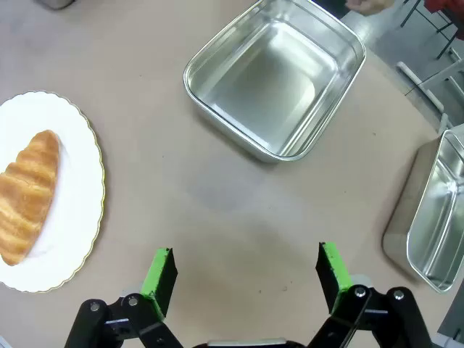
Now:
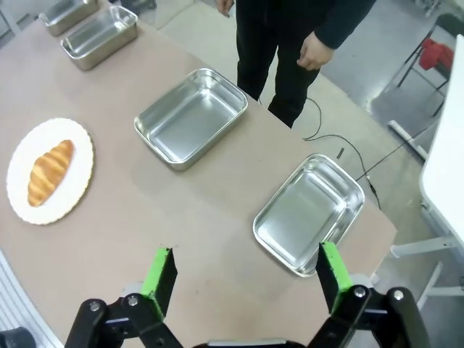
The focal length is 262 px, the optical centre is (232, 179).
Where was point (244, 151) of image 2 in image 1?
[354, 120]
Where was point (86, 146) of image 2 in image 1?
[83, 138]
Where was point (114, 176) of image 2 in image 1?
[148, 187]
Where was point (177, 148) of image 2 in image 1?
[256, 122]
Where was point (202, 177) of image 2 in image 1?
[307, 168]
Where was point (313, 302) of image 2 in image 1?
[432, 306]
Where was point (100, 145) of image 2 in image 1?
[107, 130]
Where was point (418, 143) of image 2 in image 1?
[428, 87]
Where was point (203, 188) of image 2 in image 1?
[312, 186]
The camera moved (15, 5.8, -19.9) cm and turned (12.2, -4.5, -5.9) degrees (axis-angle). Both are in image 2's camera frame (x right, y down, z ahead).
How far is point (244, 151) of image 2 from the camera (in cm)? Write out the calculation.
In image 1: (354, 120)
Lens distortion: too large to triangulate
Estimated depth ~ 47.9 cm
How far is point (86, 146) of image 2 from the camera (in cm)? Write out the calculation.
In image 1: (83, 138)
Lens distortion: too large to triangulate
Estimated depth ~ 44.7 cm
